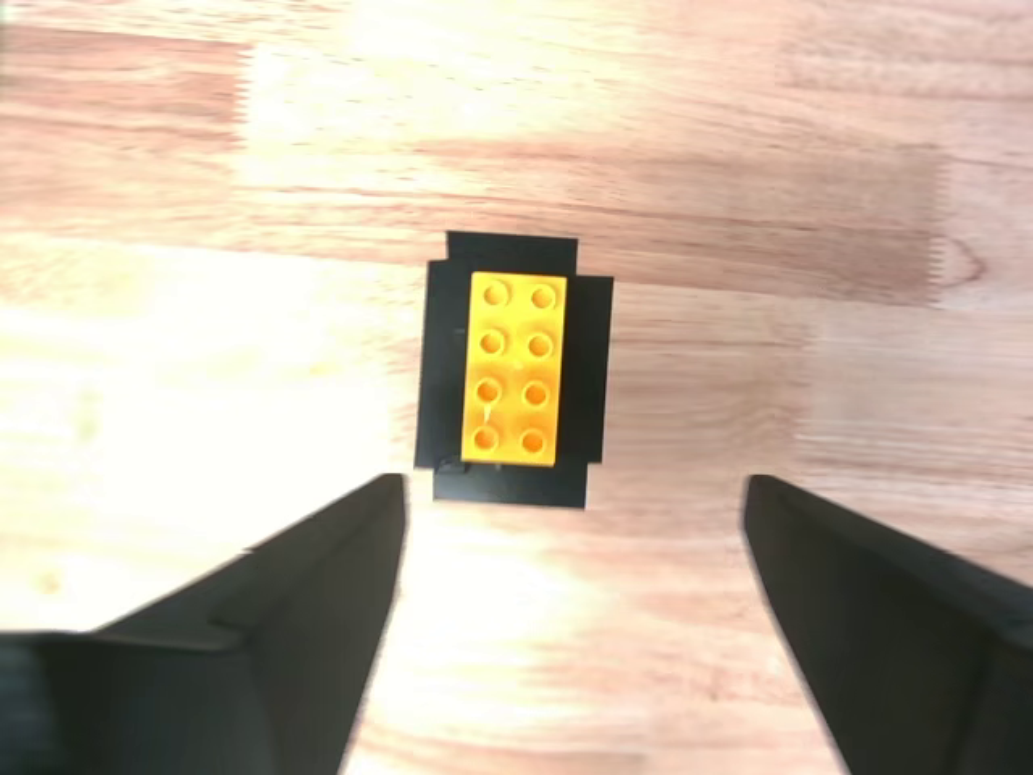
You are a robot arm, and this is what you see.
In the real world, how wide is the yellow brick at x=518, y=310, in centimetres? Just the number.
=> 3.2
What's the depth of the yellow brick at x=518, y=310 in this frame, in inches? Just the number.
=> 8.6
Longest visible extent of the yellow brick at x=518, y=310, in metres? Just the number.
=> 0.064
